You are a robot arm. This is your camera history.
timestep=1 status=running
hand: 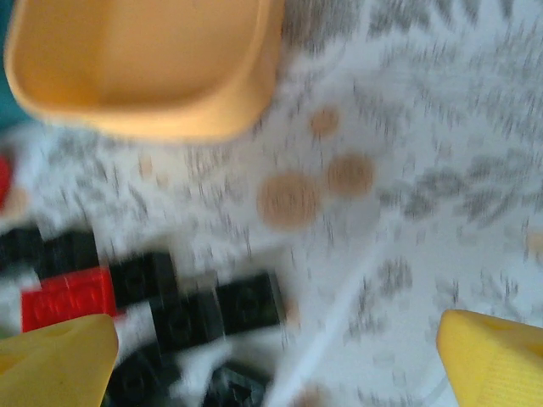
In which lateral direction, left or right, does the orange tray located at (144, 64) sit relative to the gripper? Left!
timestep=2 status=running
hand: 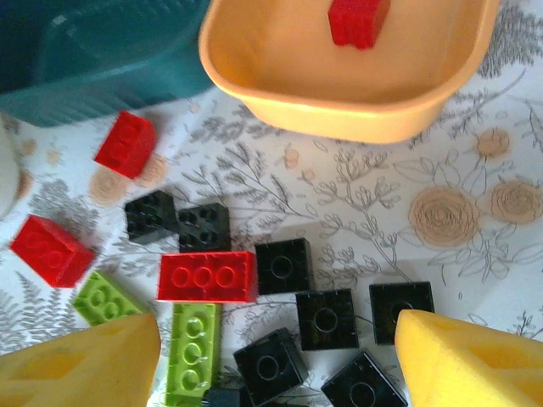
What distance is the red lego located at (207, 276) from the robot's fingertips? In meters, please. Looks like 0.130 m.
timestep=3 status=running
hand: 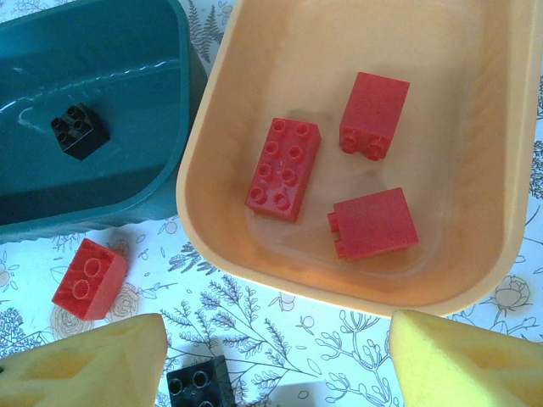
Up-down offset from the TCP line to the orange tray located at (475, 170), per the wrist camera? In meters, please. 0.009 m up in the tool frame.
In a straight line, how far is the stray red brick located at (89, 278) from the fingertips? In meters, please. roughly 0.183 m
